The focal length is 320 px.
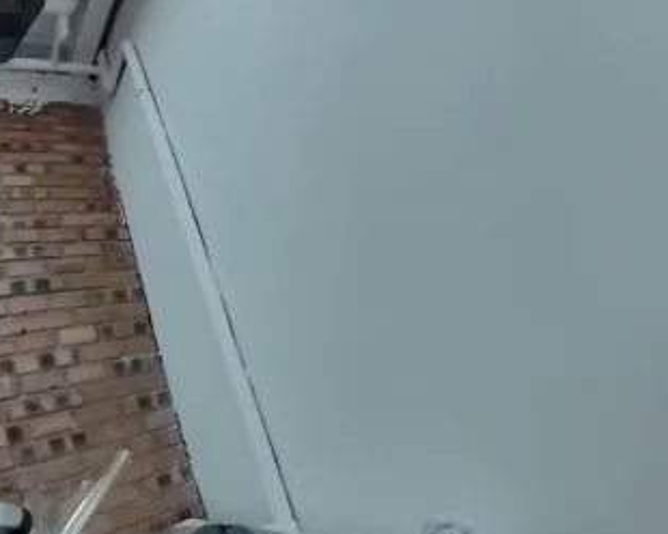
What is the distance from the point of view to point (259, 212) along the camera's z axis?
57.4 centimetres

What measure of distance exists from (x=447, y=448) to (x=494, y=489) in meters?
0.07

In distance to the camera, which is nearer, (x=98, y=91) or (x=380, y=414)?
(x=380, y=414)

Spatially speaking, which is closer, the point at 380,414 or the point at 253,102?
the point at 380,414

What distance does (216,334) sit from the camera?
0.60 m

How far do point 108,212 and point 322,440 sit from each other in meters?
1.01

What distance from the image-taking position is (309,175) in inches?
20.15

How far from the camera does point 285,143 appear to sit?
1.774 feet

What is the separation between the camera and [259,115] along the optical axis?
0.58 m

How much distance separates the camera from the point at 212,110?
2.202 ft

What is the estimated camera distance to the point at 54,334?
637 millimetres

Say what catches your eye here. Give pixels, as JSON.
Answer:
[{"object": "slab", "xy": [87, 500]}]

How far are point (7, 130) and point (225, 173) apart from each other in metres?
0.99

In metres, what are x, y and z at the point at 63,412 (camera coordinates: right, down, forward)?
(-0.653, 0.329, 0.555)

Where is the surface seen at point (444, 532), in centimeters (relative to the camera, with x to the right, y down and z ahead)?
(16.6, 31.6, 33.5)

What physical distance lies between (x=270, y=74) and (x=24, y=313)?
32.05 inches

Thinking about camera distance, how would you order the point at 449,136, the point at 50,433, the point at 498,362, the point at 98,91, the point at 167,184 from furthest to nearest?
the point at 98,91, the point at 167,184, the point at 50,433, the point at 449,136, the point at 498,362

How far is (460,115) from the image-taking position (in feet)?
1.25
